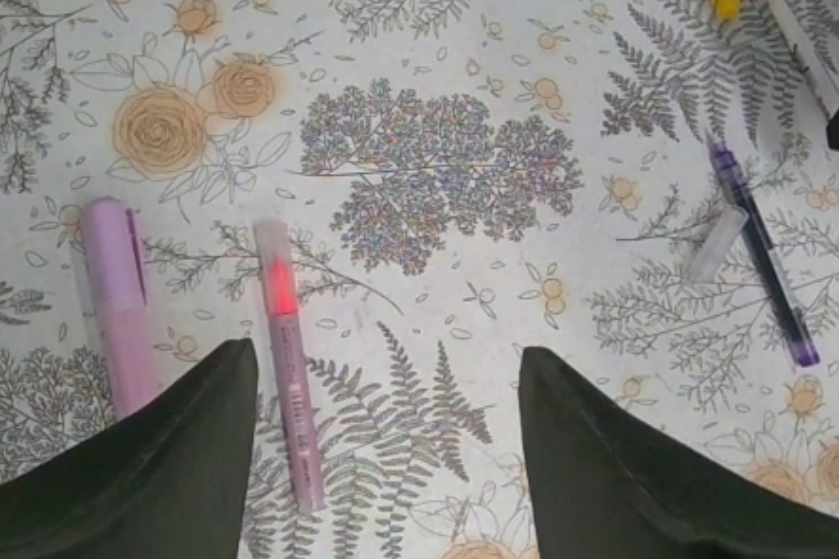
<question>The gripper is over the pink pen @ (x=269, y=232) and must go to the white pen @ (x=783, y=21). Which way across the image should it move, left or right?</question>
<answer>Right</answer>
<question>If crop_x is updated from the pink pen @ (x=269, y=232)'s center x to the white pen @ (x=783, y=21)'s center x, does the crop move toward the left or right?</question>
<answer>Right</answer>
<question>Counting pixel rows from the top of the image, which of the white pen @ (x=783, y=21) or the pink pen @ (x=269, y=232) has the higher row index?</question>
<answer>The pink pen</answer>
